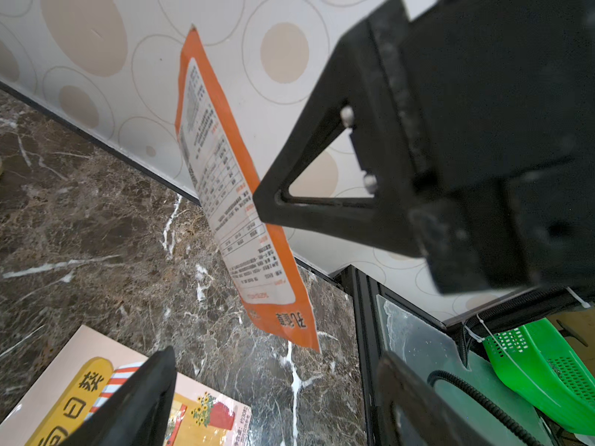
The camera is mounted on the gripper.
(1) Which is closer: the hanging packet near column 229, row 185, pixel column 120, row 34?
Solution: The hanging packet near column 229, row 185 is closest.
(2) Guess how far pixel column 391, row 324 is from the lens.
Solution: Maybe 46.1 cm.
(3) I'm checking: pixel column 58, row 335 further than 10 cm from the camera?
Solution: yes
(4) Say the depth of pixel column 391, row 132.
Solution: It's roughly 6.9 cm from the lens.
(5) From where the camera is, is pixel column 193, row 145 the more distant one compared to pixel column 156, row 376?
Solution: yes
